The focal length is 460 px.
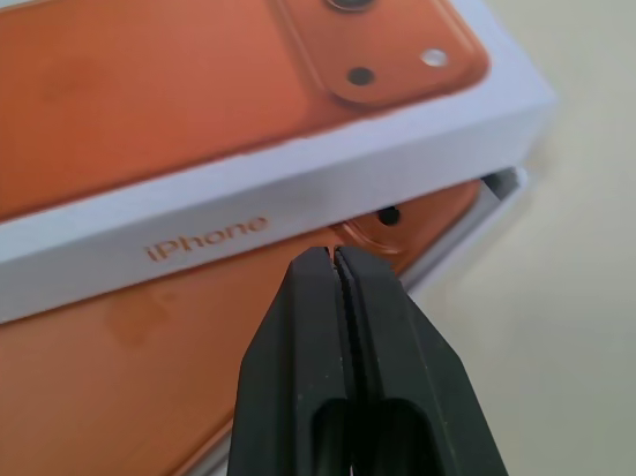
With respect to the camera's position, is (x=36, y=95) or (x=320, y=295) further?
(x=36, y=95)

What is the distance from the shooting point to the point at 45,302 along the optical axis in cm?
10.7

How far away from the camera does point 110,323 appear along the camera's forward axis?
11.0cm

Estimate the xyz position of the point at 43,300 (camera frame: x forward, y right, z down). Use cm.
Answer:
(10.6, -6.6, 1.5)

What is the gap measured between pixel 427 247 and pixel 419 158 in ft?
0.093

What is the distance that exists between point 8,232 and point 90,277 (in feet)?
0.066

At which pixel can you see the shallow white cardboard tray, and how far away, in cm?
(502, 187), 13.7 cm

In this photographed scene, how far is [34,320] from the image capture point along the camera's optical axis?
10.9 centimetres

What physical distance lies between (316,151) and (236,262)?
36 millimetres

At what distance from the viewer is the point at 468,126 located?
10.8 cm

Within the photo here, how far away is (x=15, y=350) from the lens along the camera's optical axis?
10.7 cm

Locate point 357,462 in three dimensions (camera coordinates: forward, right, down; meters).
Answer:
(0.065, 0.005, 0.032)

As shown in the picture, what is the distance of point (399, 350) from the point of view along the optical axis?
0.211 ft

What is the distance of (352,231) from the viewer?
0.124 m

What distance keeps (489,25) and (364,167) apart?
57 mm

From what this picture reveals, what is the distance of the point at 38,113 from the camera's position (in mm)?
109

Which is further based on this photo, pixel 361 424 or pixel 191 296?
pixel 191 296
